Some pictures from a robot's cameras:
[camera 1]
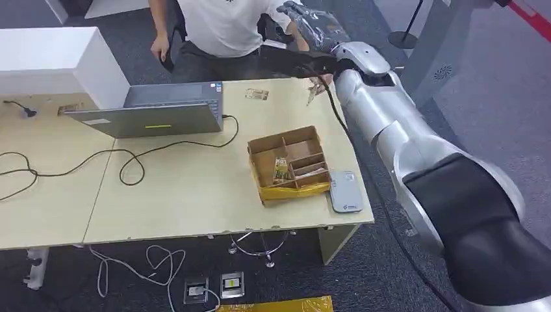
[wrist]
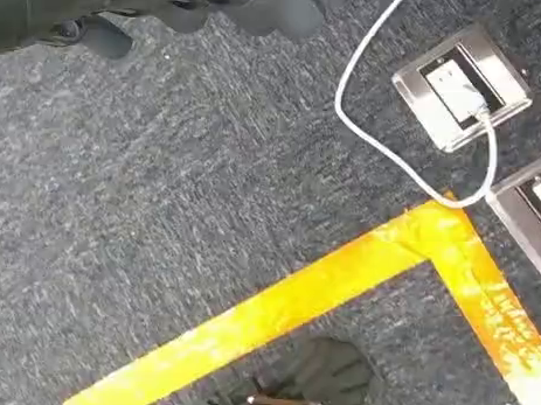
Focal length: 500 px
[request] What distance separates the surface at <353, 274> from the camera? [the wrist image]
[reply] 56.7 cm
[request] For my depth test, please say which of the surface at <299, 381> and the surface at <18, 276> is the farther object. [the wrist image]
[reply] the surface at <18, 276>
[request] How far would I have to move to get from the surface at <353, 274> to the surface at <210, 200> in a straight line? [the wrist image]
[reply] 18.7 cm
